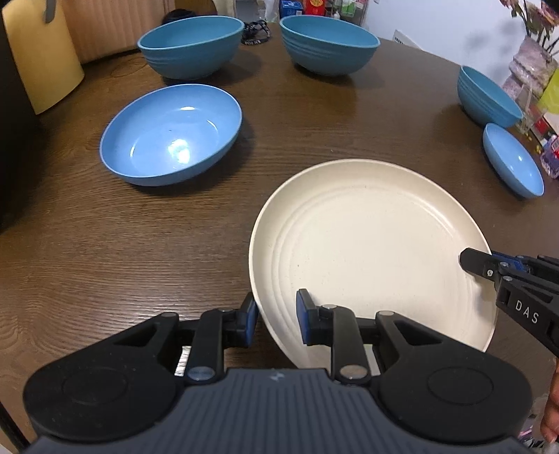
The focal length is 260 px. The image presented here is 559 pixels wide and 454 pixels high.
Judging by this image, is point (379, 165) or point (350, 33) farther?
point (350, 33)

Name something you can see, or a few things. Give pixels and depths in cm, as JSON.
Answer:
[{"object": "shallow bowl", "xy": [171, 134], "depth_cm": 25.4}, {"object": "wooden table", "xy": [122, 244], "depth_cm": 19.8}]

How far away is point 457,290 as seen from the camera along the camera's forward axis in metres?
0.178

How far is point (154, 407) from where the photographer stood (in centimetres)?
4.3

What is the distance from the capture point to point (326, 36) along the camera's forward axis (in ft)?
1.154

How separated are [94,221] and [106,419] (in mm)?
227

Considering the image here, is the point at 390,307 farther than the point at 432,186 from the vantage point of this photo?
No

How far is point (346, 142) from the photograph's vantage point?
275 mm

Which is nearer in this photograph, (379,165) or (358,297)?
(358,297)

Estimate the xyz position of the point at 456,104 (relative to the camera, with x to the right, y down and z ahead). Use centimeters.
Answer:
(34.8, -25.0, 37.7)

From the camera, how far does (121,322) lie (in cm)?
16.8

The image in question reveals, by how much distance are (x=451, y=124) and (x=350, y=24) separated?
0.790ft

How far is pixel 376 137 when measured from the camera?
0.286 m

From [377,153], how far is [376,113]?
0.279 ft

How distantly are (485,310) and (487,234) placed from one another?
127 mm

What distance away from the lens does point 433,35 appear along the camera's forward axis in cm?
83.8

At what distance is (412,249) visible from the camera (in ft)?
0.642

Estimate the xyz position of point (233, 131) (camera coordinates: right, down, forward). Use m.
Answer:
(-0.044, -0.097, 0.234)
